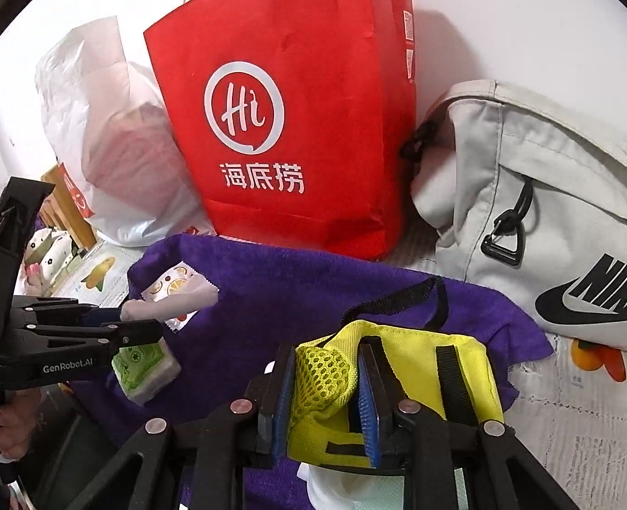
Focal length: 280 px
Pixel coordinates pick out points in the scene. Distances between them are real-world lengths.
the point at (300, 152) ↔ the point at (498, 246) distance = 0.163 m
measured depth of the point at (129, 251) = 0.362 m
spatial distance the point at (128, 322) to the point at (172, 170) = 0.213 m
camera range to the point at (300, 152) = 0.210 m
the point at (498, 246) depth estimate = 0.171 m
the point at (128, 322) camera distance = 0.169 m
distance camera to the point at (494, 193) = 0.170 m
